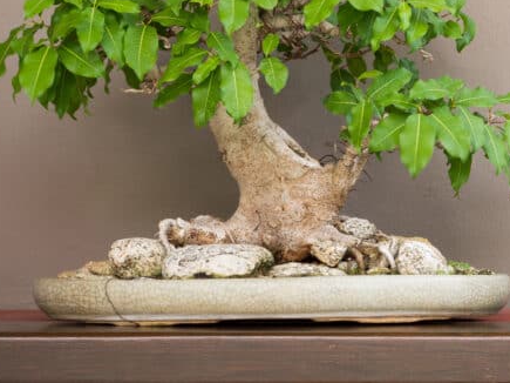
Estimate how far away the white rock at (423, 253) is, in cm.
278.0
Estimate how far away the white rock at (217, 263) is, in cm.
274.8
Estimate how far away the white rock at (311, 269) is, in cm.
276.3
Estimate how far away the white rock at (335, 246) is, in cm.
279.2
